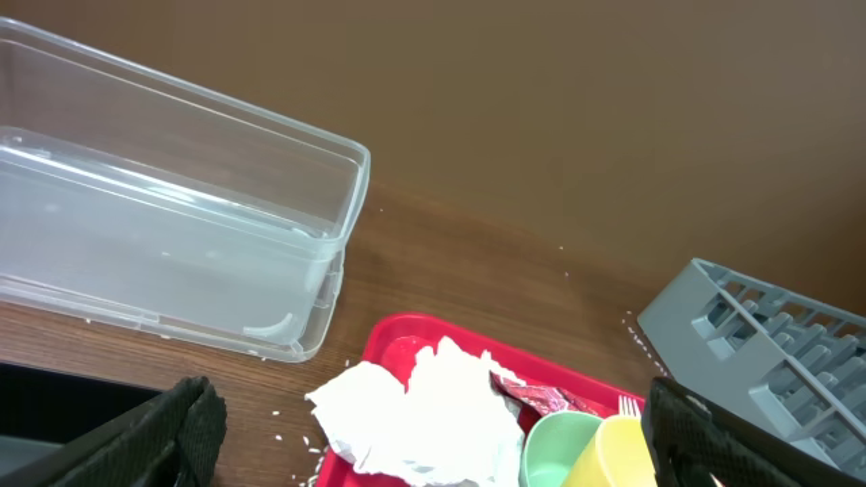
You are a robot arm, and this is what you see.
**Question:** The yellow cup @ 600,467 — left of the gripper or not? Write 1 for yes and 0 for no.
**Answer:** 0

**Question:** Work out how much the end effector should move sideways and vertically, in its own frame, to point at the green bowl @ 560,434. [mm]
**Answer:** right 87, then down 175

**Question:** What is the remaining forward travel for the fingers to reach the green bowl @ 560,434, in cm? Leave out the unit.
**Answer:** 14.0

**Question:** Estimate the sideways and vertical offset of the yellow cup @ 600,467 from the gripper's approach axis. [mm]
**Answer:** right 89, then down 136

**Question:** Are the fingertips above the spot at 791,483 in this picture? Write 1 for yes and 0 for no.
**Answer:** 1

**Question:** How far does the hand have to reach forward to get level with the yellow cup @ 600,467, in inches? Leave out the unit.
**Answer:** 3.4

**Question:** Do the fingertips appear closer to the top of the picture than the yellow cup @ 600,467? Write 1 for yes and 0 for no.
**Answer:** 1

